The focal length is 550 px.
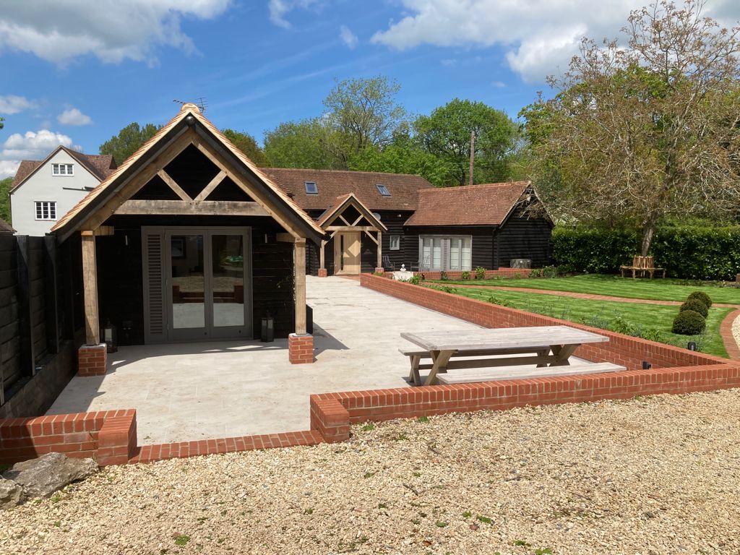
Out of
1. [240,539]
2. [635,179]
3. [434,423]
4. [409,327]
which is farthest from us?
[635,179]

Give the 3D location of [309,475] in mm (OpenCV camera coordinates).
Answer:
(-549, 1797, 5043)

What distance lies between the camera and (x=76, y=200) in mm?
48844

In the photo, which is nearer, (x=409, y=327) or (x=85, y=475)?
(x=85, y=475)

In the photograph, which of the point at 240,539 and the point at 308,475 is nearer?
the point at 240,539

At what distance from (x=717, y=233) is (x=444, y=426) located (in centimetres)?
2403

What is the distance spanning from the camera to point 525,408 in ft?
22.6

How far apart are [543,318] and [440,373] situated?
470 centimetres

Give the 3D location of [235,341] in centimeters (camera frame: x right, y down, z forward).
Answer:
(-284, 136, 1175)

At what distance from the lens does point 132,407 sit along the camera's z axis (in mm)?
7473

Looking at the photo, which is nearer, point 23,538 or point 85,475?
point 23,538

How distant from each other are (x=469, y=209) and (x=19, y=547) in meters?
28.9

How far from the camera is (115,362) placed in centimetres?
995

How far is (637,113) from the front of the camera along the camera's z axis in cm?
2711

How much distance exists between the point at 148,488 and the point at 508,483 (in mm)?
3134

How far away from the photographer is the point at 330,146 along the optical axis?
63.1 meters

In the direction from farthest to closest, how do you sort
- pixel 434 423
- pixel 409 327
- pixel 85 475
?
1. pixel 409 327
2. pixel 434 423
3. pixel 85 475

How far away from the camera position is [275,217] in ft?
32.0

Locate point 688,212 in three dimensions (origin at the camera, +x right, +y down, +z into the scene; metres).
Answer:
(14.84, -3.05, 25.86)

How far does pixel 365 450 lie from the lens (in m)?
5.60

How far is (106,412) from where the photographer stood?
5.53 meters

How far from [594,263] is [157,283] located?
80.6ft

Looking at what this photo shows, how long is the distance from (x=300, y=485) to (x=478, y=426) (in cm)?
231
